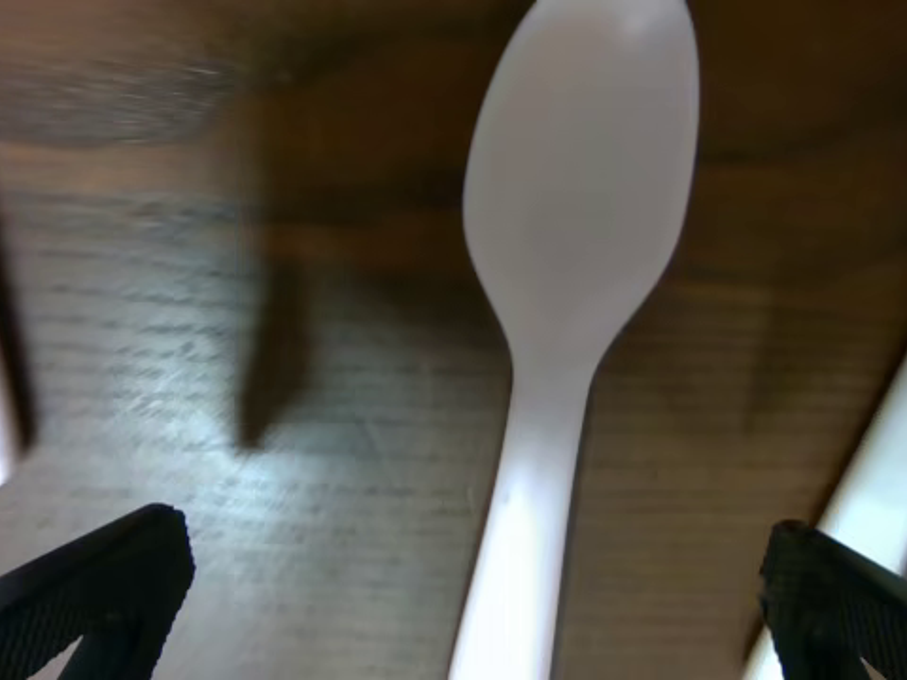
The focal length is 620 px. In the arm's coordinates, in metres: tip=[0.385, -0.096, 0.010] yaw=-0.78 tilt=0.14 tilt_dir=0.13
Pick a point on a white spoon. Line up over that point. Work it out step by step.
White spoon: pixel (586, 125)
Spot straight below the gripper: (460, 485)
Error right in the picture ≈ 0.019 m
Error up in the picture ≈ 0.064 m
Picture right, in the arm's axes = (cos(yaw), sin(yaw)) = (cos(-0.78), sin(-0.78)) = (0.711, -0.703)
Picture up, in the arm's axes = (-sin(yaw), cos(yaw)) = (0.703, 0.711)
Move = error right * picture right + error up * picture up = 0.019 * (0.711, -0.703) + 0.064 * (0.703, 0.711) = (0.059, 0.032) m
New position = tip + move = (0.385, -0.096) + (0.059, 0.032) = (0.444, -0.064) m
Length of the move = sqrt(0.059^2 + 0.032^2) = 0.067 m
Lined up to begin with (within 0.02 m)? 0.067 >= 0.02, so no
